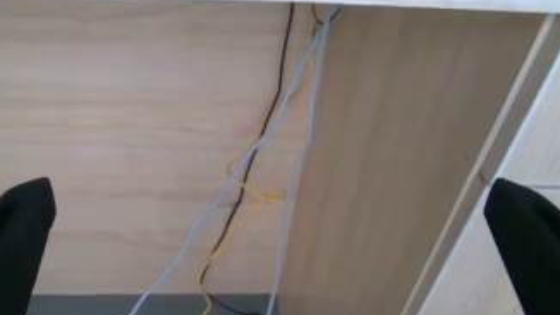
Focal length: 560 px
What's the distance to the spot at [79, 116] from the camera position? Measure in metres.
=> 0.913 m
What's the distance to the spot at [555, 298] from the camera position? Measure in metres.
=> 0.107 m
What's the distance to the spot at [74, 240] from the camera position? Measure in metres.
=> 1.093 m
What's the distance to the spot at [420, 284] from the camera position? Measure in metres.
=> 0.502 m
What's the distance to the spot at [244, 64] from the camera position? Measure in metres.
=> 0.879 m
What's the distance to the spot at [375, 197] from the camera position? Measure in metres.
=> 0.628 m
